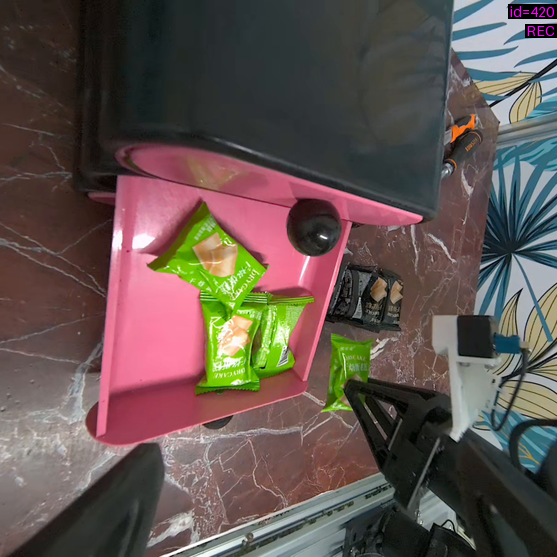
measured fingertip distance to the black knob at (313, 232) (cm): 10.2
